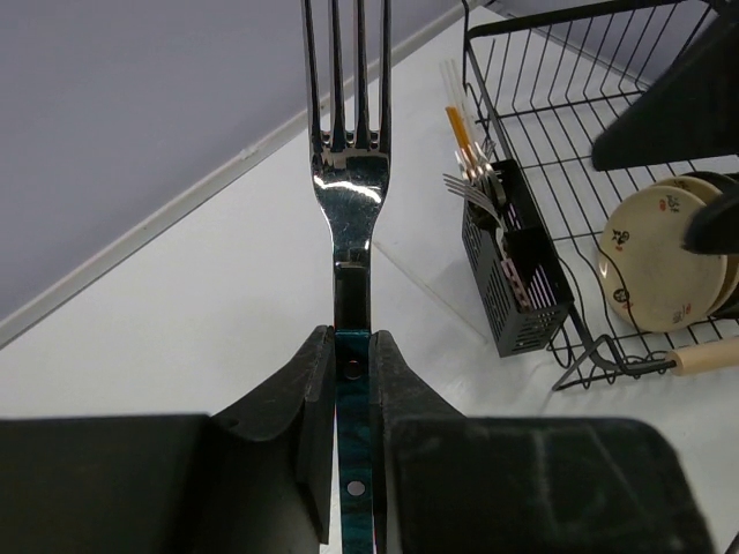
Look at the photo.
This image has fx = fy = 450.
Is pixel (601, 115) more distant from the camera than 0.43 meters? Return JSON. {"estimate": true}
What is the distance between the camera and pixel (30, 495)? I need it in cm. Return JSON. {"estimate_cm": 3.1}
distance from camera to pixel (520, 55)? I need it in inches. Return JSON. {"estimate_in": 28.5}
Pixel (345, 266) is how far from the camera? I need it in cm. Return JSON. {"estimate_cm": 13.8}
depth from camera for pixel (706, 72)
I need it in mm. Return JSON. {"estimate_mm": 168}
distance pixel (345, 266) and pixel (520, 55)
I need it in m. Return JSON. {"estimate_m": 0.730}
